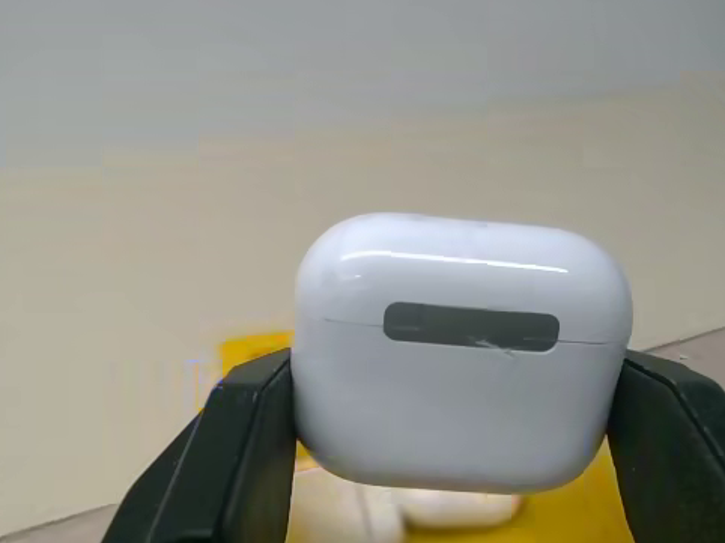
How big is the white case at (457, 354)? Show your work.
True size ≈ 4.8 cm
Endpoints: (293, 341), (620, 367)
Size in pixels = √((620 - 293)² + (367 - 341)²) = 328 px
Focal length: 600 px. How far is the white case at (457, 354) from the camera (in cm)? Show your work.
Distance = focal length × true size / size in pixels = 600 × 4.8 / 328 = 8.8 cm
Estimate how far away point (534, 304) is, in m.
0.081
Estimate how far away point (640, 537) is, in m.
0.084
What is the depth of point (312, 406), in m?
0.088
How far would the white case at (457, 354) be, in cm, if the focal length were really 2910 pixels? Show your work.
Distance = focal length × true size / size in pixels = 2910 × 4.8 / 328 = 42.6 cm
